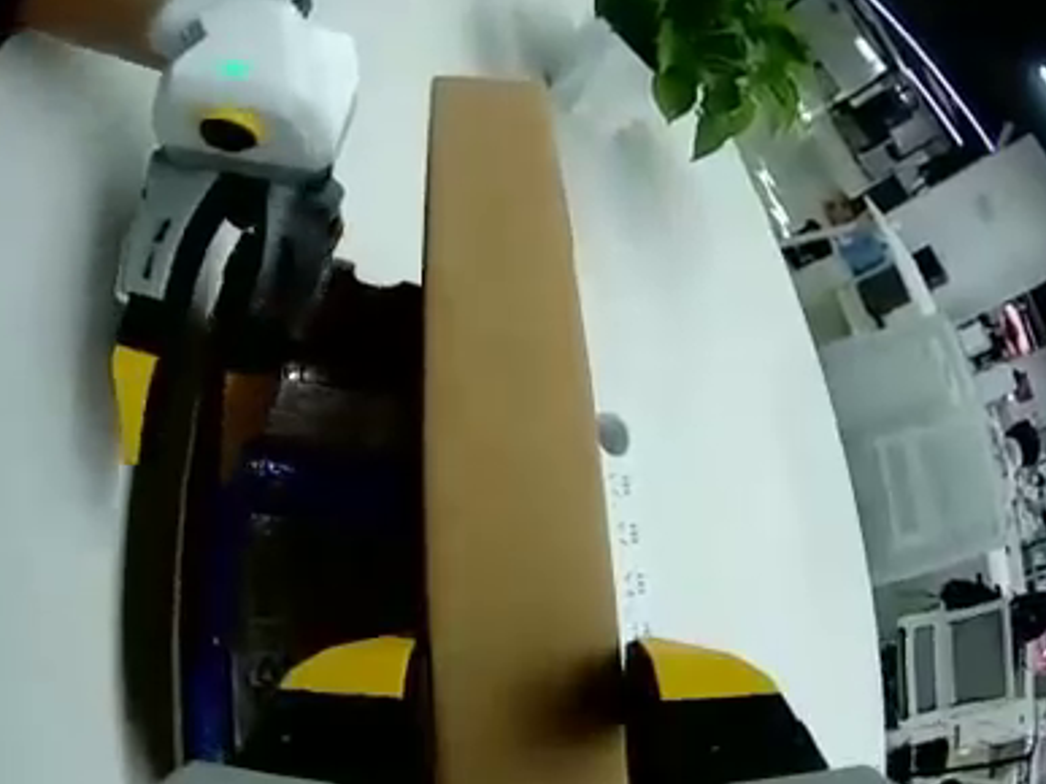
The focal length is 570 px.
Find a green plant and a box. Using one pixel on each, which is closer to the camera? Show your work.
Green plant: at (695, 6), depth ≈ 48.9 cm
Box: at (523, 582), depth ≈ 10.9 cm
Comparison: 10.9 < 48.9
Answer: box
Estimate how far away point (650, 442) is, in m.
0.51
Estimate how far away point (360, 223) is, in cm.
40.2
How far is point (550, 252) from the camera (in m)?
0.15
